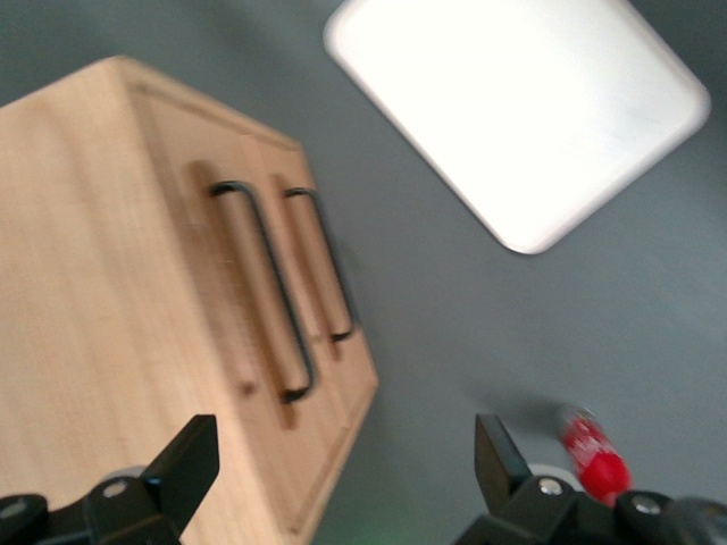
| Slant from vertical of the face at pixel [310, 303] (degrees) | 1 |
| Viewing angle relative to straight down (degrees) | 14 |
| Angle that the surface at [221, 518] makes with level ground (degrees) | 2 |
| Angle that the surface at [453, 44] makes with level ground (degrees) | 1 |
